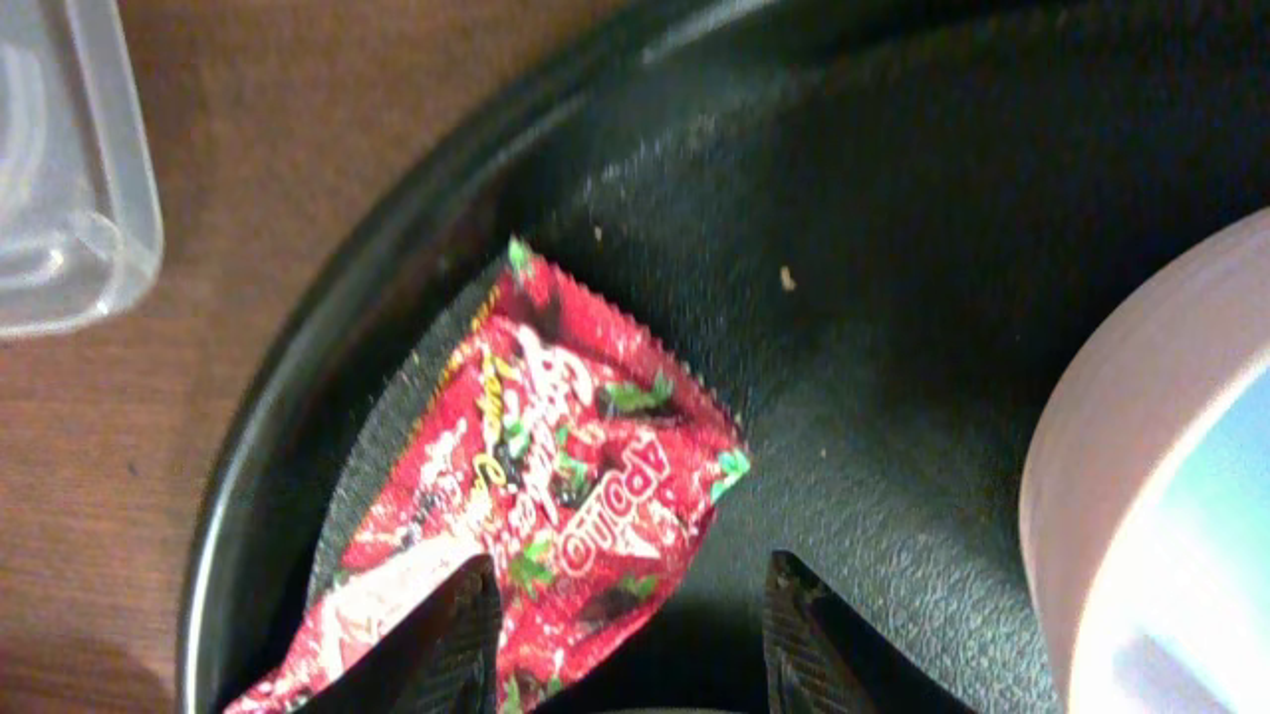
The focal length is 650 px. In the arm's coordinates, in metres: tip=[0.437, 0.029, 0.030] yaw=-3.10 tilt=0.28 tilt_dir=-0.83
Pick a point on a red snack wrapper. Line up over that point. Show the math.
Red snack wrapper: at (570, 463)
Where the gripper would land: (649, 532)
Offset right in the picture ~ -0.015 m
Offset up in the picture ~ 0.012 m
Picture right, in the arm's axes = (cos(yaw), sin(yaw)) = (cos(-3.10), sin(-3.10)) = (-0.999, -0.042)
Picture up, in the arm's axes = (-sin(yaw), cos(yaw)) = (0.042, -0.999)
Move = offset right * picture right + offset up * picture up = -0.015 * (-0.999, -0.042) + 0.012 * (0.042, -0.999) = (0.015, -0.011) m
Goal = tip + move = (0.437, 0.029) + (0.015, -0.011) = (0.452, 0.018) m
Length of the move = sqrt(0.015**2 + (-0.011)**2) = 0.019 m
Lined up before the move (within 0.02 m)? 0.019 < 0.02, so yes
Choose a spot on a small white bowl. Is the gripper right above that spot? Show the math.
Small white bowl: at (1143, 508)
Where the gripper would land: (649, 532)
Offset right in the picture ~ 0.055 m
Offset up in the picture ~ 0.026 m
Picture right, in the arm's axes = (cos(yaw), sin(yaw)) = (cos(-3.10), sin(-3.10)) = (-0.999, -0.042)
Picture up, in the arm's axes = (-sin(yaw), cos(yaw)) = (0.042, -0.999)
Move = offset right * picture right + offset up * picture up = 0.055 * (-0.999, -0.042) + 0.026 * (0.042, -0.999) = (-0.054, -0.028) m
Goal = tip + move = (0.437, 0.029) + (-0.054, -0.028) = (0.383, 0.001) m
Length of the move = sqrt((-0.054)**2 + (-0.028)**2) = 0.061 m
Lined up (within 0.02 m)? 0.061 >= 0.02, so no
